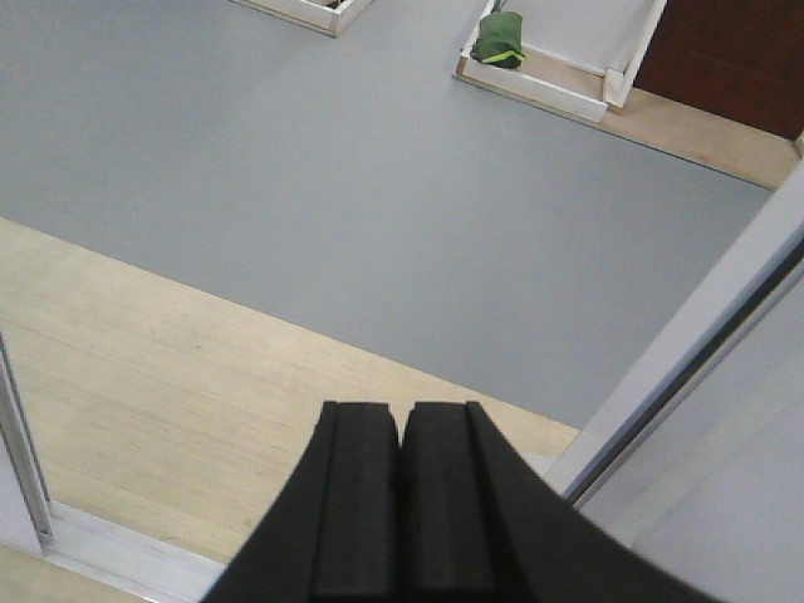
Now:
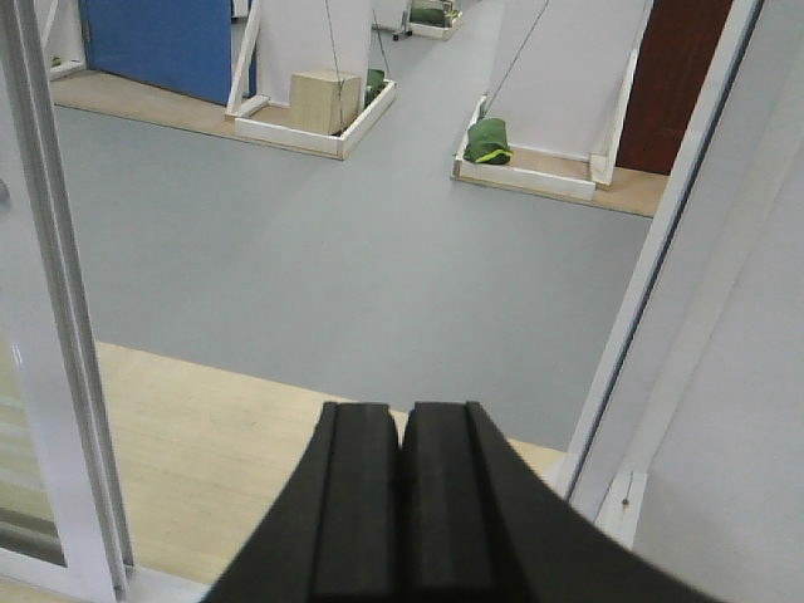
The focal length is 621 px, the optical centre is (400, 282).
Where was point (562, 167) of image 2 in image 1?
[575, 80]
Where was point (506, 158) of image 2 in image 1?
[517, 62]
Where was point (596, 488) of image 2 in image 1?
hidden
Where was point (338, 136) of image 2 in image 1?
[333, 8]
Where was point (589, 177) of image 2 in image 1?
[602, 96]
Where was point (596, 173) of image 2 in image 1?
[610, 92]
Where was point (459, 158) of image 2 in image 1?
[465, 55]
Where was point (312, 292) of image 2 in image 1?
[281, 196]
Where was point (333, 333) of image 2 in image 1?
[299, 249]
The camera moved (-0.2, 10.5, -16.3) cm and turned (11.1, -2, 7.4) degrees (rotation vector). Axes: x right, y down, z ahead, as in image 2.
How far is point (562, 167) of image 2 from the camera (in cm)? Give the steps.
Same point in image 1: (575, 80)
Lens distortion: small
With the camera's turn undone = (575, 80) rotated by (-11.1, 2, -7.4) degrees = (571, 184)
Parallax in y = 184 − 167 = 17 px
Pixels from centre = 184 − 282 = -98 px
Depth = (focal length × move down − pixels from centre × move ahead) / parallax = (621 × 10.5 − (-98) × (-16.3)) / 17 = (6520.5 − 1597.4) / 17 = 4923.1 / 17 = 289.6 cm
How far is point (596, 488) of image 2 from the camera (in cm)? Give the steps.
Same point in image 1: hidden, so can't triangulate
Estimated depth ≈ 65.1 cm
